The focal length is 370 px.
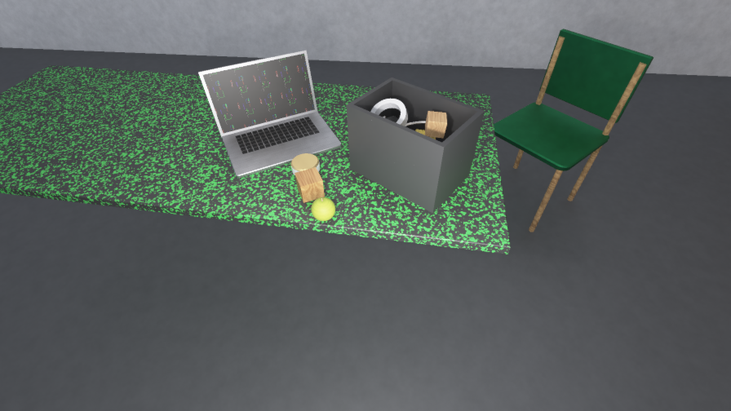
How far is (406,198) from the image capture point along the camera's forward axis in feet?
3.376

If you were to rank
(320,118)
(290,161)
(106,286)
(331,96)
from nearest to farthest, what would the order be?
(290,161) < (320,118) < (331,96) < (106,286)

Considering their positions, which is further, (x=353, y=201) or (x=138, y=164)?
(x=138, y=164)

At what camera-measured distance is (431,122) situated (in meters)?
0.950

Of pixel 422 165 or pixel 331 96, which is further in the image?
pixel 331 96

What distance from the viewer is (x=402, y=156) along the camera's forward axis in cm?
94.1

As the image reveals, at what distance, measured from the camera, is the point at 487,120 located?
4.285 ft

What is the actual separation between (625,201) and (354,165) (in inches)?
73.40

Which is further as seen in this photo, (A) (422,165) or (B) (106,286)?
(B) (106,286)

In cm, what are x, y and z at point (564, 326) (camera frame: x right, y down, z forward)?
(87.1, 53.1, 160.1)

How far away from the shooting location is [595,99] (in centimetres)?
178.3

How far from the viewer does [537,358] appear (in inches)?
59.29

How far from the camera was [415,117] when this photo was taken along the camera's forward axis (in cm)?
108.8

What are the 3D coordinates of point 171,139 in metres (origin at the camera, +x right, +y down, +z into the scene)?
(-0.665, -0.228, 1.254)

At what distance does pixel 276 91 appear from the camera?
4.085 feet

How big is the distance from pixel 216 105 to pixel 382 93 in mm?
547

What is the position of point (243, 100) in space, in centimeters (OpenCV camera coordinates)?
(-40.5, -34.8, 121.4)

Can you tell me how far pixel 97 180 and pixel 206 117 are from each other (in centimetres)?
41.6

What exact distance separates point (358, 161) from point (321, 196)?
154mm

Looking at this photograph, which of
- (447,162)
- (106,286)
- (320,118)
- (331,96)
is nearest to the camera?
(447,162)

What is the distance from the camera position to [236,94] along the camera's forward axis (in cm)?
119.4

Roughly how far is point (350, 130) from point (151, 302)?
1360 millimetres

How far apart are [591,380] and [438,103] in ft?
4.162
